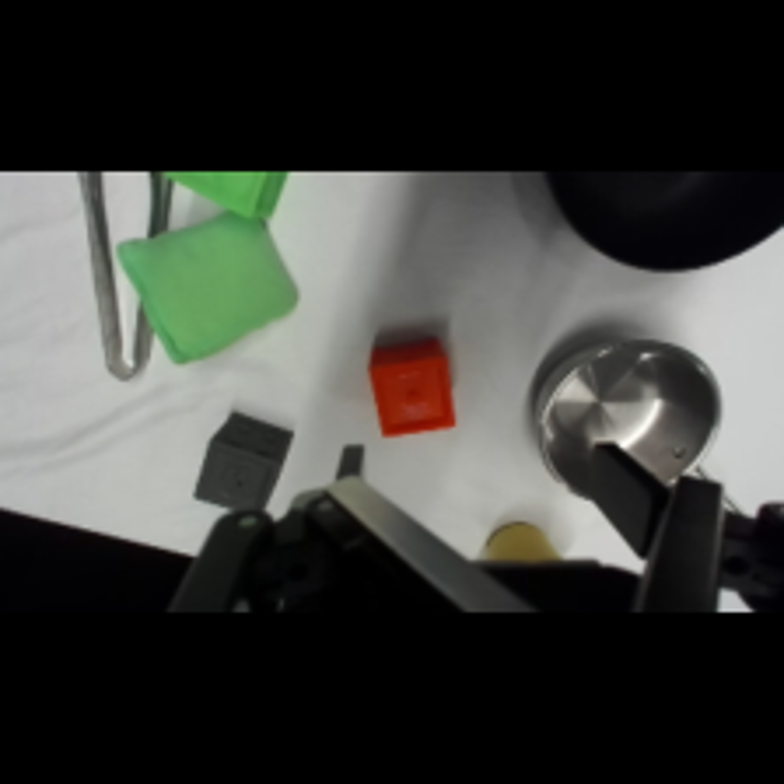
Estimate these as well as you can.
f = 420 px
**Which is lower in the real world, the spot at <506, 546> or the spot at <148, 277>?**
the spot at <506, 546>

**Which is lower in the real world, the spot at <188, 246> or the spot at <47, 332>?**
the spot at <47, 332>

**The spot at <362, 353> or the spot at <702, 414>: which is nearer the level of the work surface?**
the spot at <362, 353>

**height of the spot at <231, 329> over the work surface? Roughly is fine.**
5 cm

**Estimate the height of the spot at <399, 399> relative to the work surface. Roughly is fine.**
5 cm

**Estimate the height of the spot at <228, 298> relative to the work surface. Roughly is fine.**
4 cm

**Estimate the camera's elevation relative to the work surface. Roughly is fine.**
34 cm

